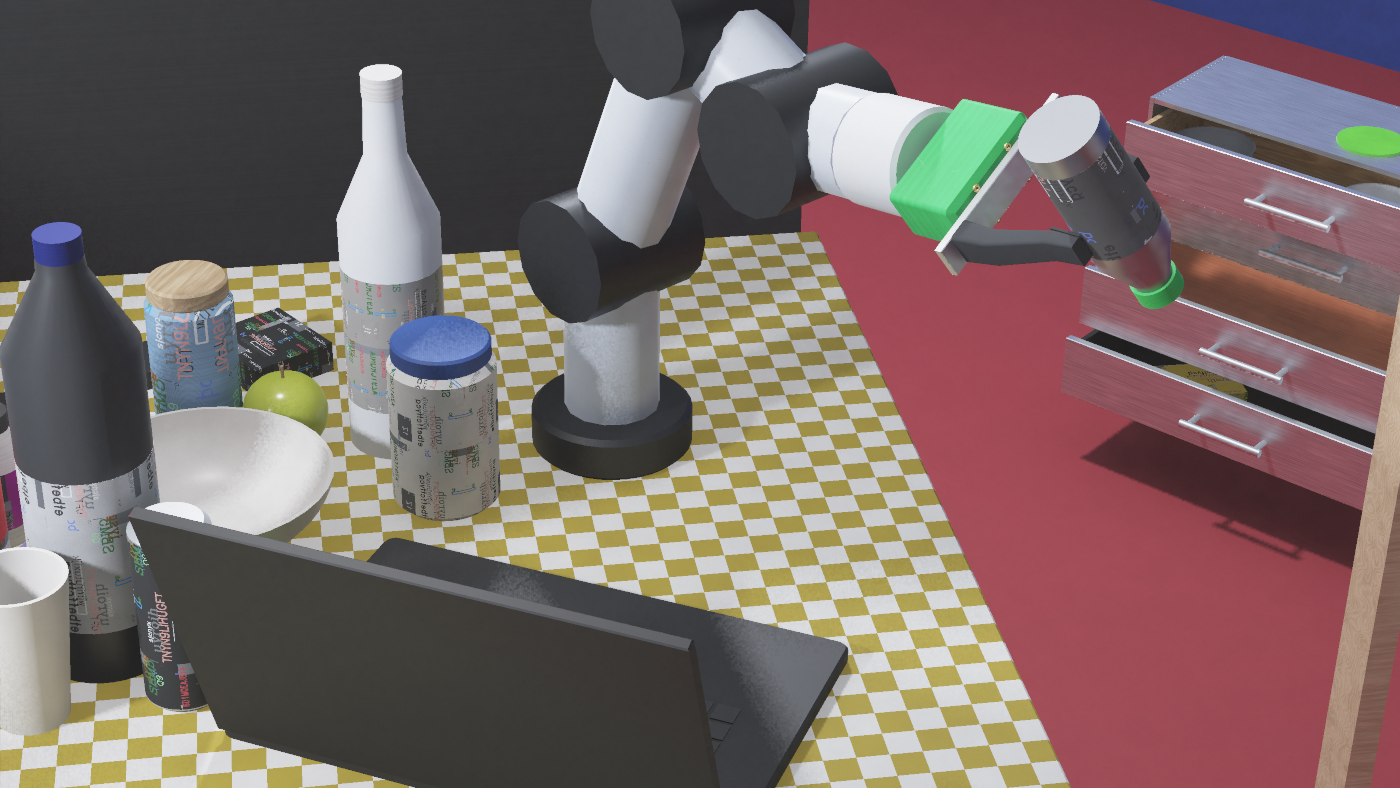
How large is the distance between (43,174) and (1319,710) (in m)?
1.703

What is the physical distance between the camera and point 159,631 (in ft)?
5.294

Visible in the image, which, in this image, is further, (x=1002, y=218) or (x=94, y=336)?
(x=1002, y=218)

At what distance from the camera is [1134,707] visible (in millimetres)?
3111

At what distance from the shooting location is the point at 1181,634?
3.246 meters

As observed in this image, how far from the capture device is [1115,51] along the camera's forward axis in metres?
4.929

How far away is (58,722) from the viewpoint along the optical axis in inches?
64.29

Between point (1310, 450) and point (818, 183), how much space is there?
1.842m

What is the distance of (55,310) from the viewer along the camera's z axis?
155.7 centimetres

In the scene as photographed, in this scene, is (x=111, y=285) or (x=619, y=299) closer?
(x=619, y=299)

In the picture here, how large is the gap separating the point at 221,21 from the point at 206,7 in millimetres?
18

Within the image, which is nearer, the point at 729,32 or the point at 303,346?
the point at 729,32

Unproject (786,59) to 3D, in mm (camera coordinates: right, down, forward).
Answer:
(57, -221, 1670)

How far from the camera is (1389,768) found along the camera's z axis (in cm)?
301.5

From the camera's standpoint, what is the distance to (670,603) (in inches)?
68.62

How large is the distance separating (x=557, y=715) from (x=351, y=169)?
0.949 metres

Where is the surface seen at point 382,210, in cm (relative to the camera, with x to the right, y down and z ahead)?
(-22.9, -13.3, 182.8)
